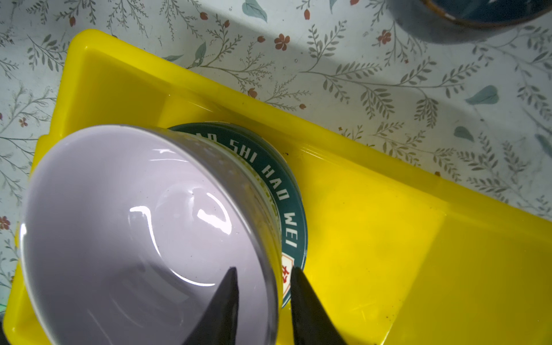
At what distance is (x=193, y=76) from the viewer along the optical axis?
0.412ft

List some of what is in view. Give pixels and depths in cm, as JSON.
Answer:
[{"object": "lilac bowl", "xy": [134, 223], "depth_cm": 13.9}, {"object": "green lettered plate", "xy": [287, 191], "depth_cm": 17.9}]

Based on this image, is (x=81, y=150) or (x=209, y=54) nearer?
(x=81, y=150)

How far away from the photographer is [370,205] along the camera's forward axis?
8.38 inches

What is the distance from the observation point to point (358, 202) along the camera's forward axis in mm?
214

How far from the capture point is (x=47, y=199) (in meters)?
0.097

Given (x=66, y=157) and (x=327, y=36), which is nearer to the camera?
(x=66, y=157)

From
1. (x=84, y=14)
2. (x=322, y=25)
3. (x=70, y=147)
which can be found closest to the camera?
(x=70, y=147)

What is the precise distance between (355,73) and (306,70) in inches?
2.06

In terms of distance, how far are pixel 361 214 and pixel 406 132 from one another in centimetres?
9.6

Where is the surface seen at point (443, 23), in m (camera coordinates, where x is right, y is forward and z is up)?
(0.136, 0.148, 0.103)

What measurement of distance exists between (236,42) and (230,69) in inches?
1.10

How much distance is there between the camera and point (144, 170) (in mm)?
123

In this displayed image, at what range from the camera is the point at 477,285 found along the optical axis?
0.161 m

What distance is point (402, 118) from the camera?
0.208m

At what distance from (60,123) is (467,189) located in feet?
0.894

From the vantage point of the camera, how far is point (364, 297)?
0.222m

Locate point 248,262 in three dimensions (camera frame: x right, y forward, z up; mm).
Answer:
(-12, 131, -59)
